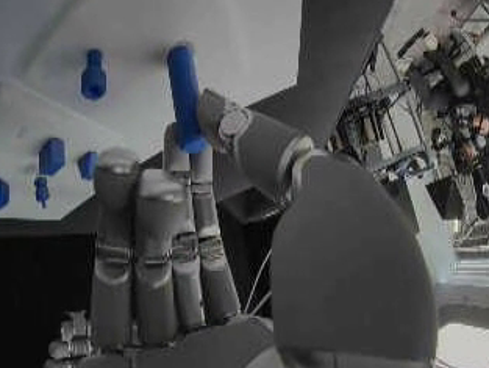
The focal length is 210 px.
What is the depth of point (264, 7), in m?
0.109
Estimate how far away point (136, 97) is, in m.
0.137
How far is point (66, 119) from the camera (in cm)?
11.6
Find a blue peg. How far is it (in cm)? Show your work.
Pixel: (185, 93)
Edges: (178, 44), (194, 154)
Size in the image = sqrt((194 - 178)**2 + (154 - 44)**2) = 111 px
Real size ~ 5.6 cm
Distance = focal length * real size / size in the image = 210 * 5.6 / 111 = 10.6 cm
